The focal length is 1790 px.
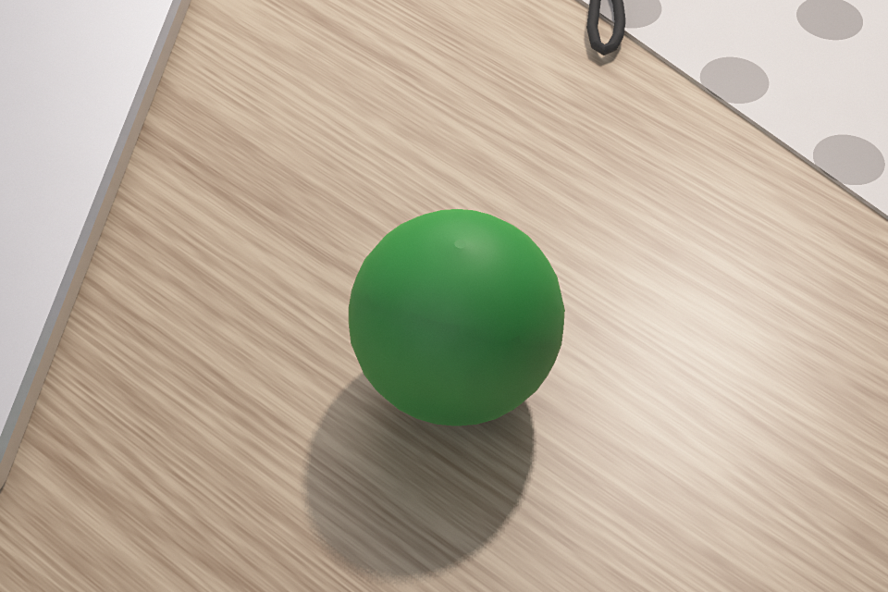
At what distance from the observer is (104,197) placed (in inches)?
20.46

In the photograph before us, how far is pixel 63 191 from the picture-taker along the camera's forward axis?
1.697 ft

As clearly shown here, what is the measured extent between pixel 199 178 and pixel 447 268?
0.409 feet

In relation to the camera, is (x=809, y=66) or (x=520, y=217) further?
(x=809, y=66)

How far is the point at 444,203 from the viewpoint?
1.757 ft

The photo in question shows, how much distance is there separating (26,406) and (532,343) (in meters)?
0.135

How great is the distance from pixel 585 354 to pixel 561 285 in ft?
0.086

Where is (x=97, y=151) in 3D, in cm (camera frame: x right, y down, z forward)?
(-10.2, -4.3, 52.9)

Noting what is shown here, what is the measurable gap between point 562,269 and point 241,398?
102 millimetres

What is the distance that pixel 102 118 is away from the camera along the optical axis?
0.538 metres

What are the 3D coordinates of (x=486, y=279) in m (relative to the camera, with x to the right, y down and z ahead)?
(0.010, -0.004, 0.443)

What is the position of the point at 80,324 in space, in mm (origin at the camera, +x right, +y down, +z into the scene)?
(-102, 8, 500)

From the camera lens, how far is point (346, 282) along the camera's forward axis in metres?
0.514

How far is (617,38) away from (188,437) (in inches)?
7.95

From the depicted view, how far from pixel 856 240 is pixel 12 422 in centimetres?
24.8

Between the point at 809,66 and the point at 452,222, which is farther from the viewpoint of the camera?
the point at 809,66

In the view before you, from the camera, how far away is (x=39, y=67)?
1.810 feet

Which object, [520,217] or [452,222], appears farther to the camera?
[520,217]

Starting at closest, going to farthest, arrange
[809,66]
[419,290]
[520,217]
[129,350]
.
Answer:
[419,290] → [129,350] → [520,217] → [809,66]

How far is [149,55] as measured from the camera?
55.7cm

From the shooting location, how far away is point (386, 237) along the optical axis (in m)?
0.463

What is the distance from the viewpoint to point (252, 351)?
0.496 meters

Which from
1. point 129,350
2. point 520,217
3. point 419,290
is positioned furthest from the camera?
point 520,217
